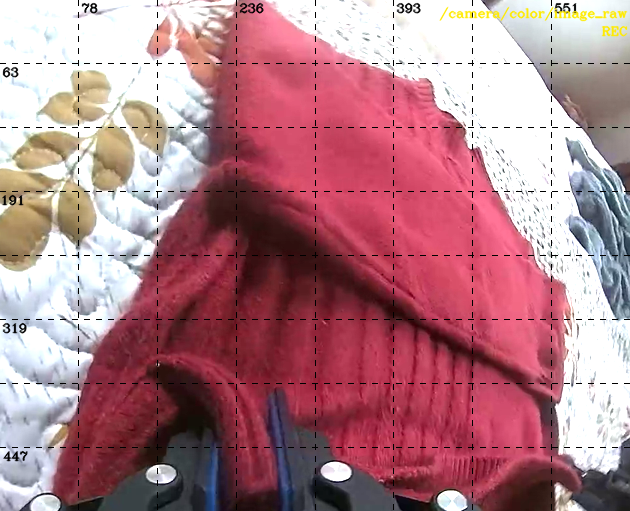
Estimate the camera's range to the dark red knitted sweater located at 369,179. It's about 22 cm away.
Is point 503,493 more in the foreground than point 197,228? no
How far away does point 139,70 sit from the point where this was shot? 15 cm, roughly.
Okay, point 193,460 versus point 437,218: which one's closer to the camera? Point 193,460 is closest.
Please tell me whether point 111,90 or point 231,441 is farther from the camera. Point 111,90, it's more distant.
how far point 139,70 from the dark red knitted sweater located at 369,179 The distance is about 14 cm.
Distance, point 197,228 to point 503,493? Around 23 cm.
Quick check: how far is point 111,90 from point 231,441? Best guess: 14 cm.
